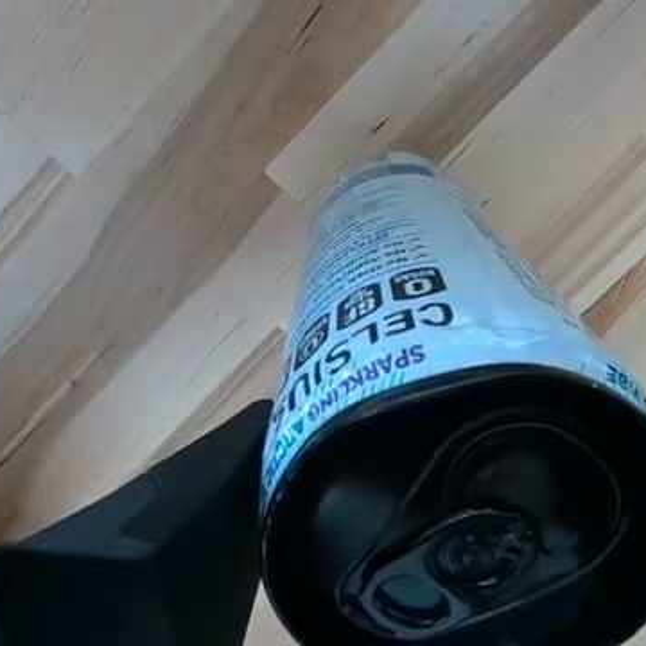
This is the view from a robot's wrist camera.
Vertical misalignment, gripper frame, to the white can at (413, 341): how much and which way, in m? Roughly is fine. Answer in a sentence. According to the wrist camera, the white can at (413, 341) sits relative to the claw's center line at 0.03 metres up.
